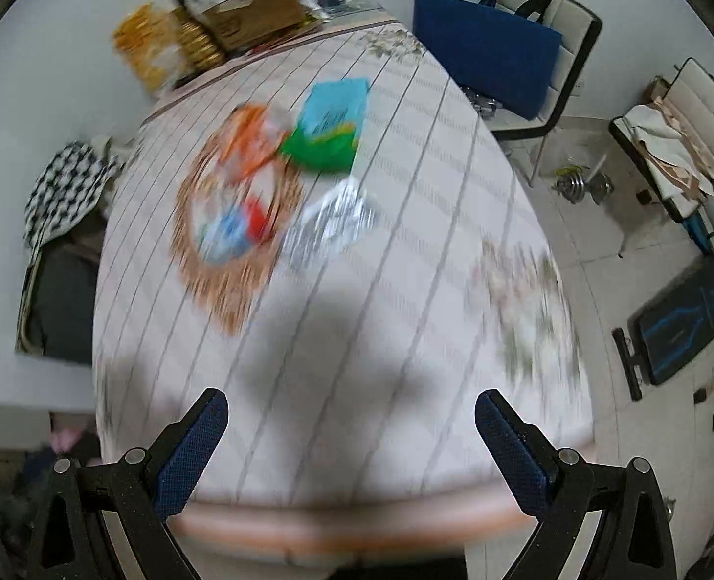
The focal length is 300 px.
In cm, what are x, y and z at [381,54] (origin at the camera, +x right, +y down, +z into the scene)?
(4.6, -42.3, 41.5)

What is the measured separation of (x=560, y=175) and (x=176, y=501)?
1.419 meters

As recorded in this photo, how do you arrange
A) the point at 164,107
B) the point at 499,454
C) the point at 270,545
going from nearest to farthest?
1. the point at 499,454
2. the point at 270,545
3. the point at 164,107

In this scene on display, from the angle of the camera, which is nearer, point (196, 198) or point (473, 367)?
point (473, 367)

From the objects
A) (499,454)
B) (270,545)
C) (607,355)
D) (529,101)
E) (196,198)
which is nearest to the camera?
(499,454)

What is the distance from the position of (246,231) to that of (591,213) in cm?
134.0

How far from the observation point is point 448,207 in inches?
12.00

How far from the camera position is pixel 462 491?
0.727 feet

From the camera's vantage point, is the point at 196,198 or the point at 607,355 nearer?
the point at 196,198

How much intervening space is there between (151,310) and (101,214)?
91.3 centimetres

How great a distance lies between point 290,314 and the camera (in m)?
0.305

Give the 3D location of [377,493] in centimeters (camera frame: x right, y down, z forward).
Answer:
(2.1, 19.0, 23.6)

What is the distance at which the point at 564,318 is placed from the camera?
0.812 feet

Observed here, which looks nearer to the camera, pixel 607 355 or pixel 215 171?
pixel 215 171

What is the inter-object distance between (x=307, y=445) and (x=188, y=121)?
2.013 ft

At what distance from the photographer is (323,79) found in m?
0.415

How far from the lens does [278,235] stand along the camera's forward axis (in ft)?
1.099

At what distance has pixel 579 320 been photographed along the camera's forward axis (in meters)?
0.880

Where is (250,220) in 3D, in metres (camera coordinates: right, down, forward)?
(-0.117, -0.078, 0.314)

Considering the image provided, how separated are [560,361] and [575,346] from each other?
0.023 meters

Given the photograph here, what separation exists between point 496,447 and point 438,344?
0.184 meters

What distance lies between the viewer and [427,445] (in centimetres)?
24.2

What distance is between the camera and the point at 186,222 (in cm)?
37.8
